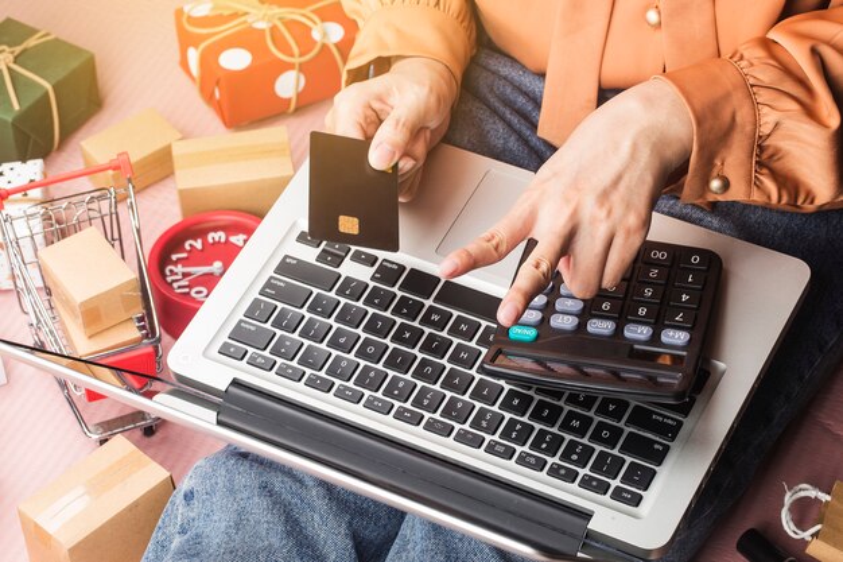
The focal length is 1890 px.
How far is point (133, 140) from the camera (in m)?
1.54
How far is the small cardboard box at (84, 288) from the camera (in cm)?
135.1
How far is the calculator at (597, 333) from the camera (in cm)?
111.7
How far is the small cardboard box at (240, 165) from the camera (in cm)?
146.2
